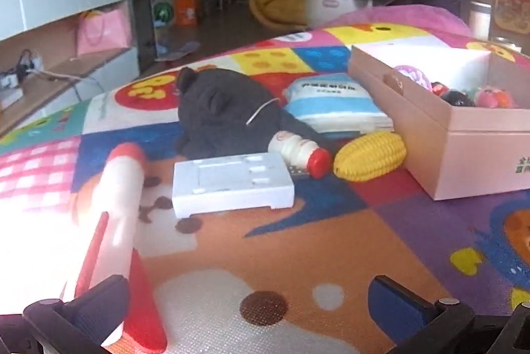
1. What's the grasp width for the yellow toy corn at pixel x=374, y=154 in meters? Roughly is fine.
About 0.03 meters.
2. I need to know which is nearer the camera, the pink box or the yellow toy corn at pixel x=374, y=154.
The pink box.
3. i need the depth for the black plush
Report lengths in meters. Roughly is fine.
About 0.25 meters.
